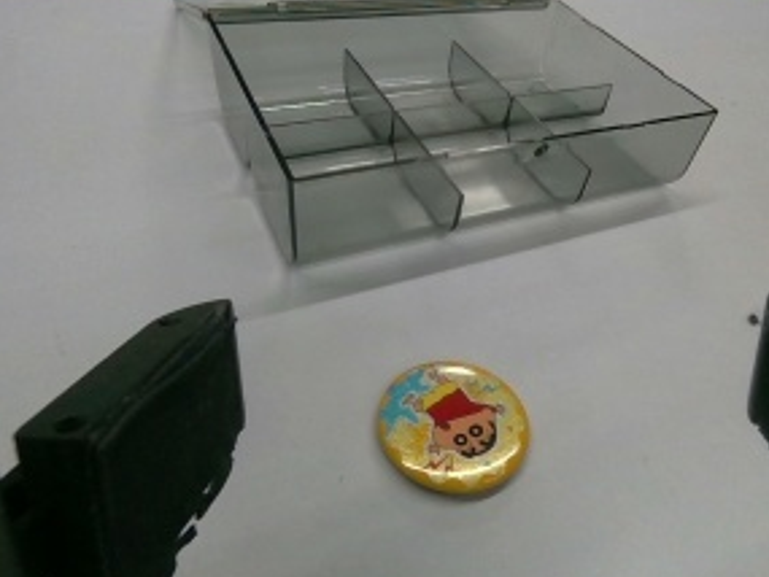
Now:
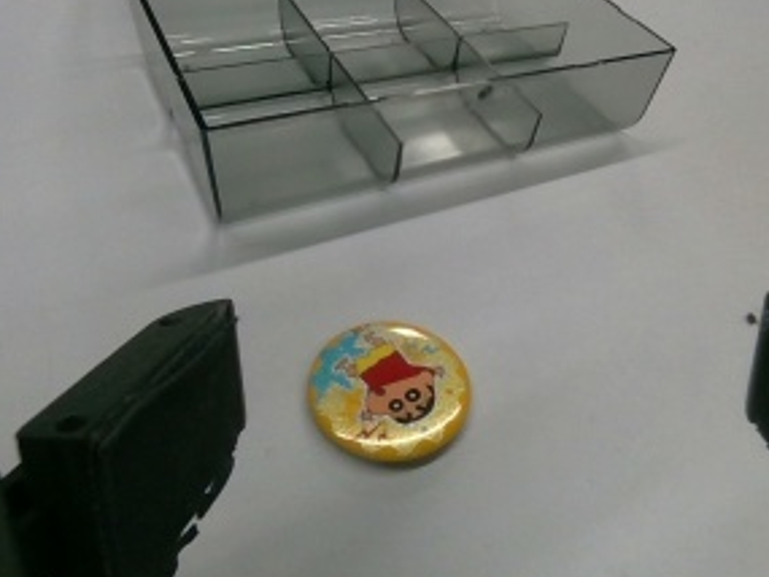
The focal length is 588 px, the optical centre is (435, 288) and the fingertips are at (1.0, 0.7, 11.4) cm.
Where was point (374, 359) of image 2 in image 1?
[438, 395]
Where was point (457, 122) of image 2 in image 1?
[509, 176]
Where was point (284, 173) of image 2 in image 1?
[355, 221]
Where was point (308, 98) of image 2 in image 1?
[371, 151]
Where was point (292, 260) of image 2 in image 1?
[359, 301]
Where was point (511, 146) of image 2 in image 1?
[560, 199]
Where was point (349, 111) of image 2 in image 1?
[414, 165]
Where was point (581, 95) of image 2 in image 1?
[627, 153]
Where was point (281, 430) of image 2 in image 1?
[353, 459]
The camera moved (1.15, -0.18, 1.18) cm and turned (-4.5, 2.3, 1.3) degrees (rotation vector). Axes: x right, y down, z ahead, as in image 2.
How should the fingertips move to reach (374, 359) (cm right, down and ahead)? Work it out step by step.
Same point in image 1: (438, 395)
Lens distortion: small
Without the rotation = (438, 395) rotated by (4.5, -2.3, -1.3) degrees = (416, 348)
Disparity in x = 416 - 374 = 42 px
Pixels from centre = 416 - 435 = -19 px
Depth = (focal length * move right - pixels from centre * move ahead) / disparity = (588 * 1.15 - (-19) * 1.18) / 42 = (676.2 - (-22.42)) / 42 = 698.62 / 42 = 16.6 cm
Right of the camera = (x - centre x) * depth / focal length = (374 - 435) * 16.6 / 588 = -1.7 cm
Down from the camera = (y - centre y) * depth / focal length = (359 - 288) * 16.6 / 588 = 2.0 cm
Offset = (right, down, depth) - fingertips = (-1.7, 2.0, 16.6) - (1.0, 0.7, 11.4) = (-2.7, 1.3, 5.2) cm
Is that point where the fingertips would close? no
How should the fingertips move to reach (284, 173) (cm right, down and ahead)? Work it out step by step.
Same point in image 1: (355, 221)
Lens distortion: small
Without the rotation = (355, 221) rotated by (4.5, -2.3, -1.3) degrees = (328, 175)
Disparity in x = 328 - 284 = 44 px
Pixels from centre = 328 - 435 = -107 px
Depth = (focal length * move right - pixels from centre * move ahead) / disparity = (588 * 1.15 - (-107) * 1.18) / 44 = (676.2 - (-126.26)) / 44 = 802.46 / 44 = 18.2 cm
Right of the camera = (x - centre x) * depth / focal length = (284 - 435) * 18.2 / 588 = -4.7 cm
Down from the camera = (y - centre y) * depth / focal length = (173 - 288) * 18.2 / 588 = -3.6 cm
Offset = (right, down, depth) - fingertips = (-4.7, -3.6, 18.2) - (1.0, 0.7, 11.4) = (-5.7, -4.3, 6.8) cm
Is that point where the fingertips would close? no
